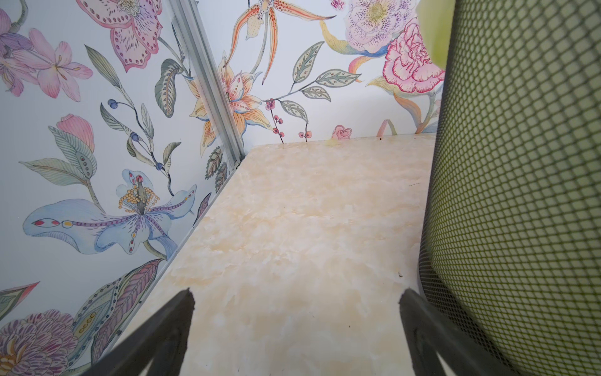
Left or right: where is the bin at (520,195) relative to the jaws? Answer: right
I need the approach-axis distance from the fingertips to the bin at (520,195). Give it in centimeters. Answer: 2.7 centimetres
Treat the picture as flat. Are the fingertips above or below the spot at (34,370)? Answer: above
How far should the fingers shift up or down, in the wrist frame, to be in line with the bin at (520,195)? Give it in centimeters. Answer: up by 3.6 centimetres
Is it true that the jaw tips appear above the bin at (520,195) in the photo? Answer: no
